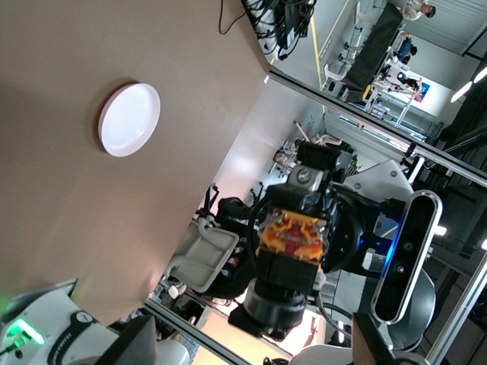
(1) How far sideways must you move the gripper to be aligned with the switch at <293, 236>? Measure in meters.
Solution: 0.023 m right
(2) Estimate depth: the switch at <293, 236>. Measure in meters.
Solution: approximately 0.253 m
(3) Work out whether, in its camera frame, the gripper shifts up or down to point straight at the switch at <293, 236>.
Solution: up
